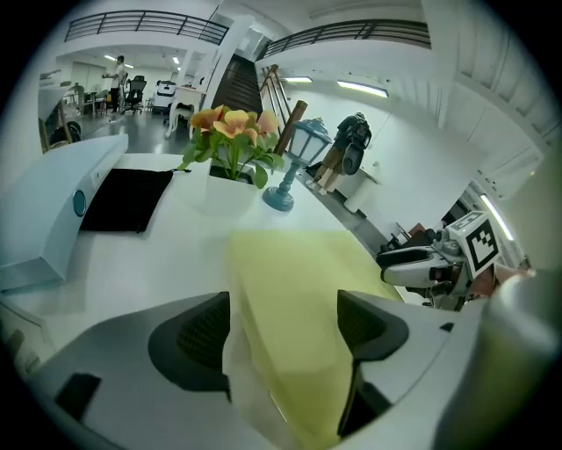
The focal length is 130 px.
[request] please estimate depth for pixel <312, 117>
No need to be exact. Reply in plain English.
[reply] Pixel <312, 117> sits about 3.0 m away.
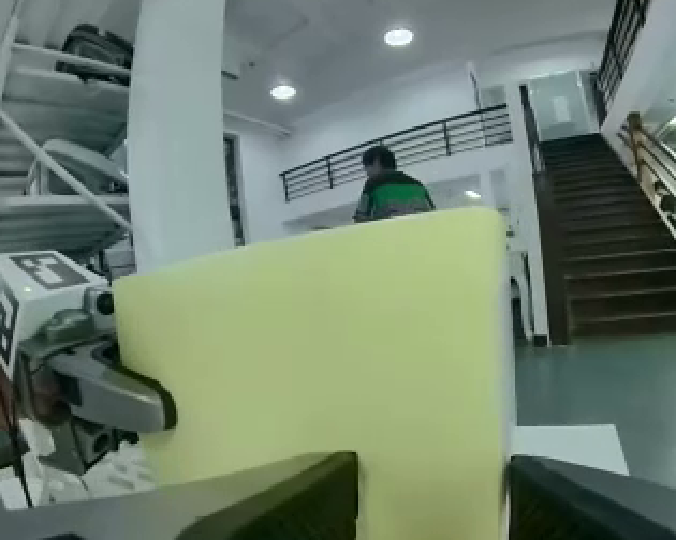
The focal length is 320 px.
[request] please estimate depth for pixel <593, 373>
No need to be exact. Reply in plain English.
[reply] Pixel <593, 373> sits about 1.4 m away.
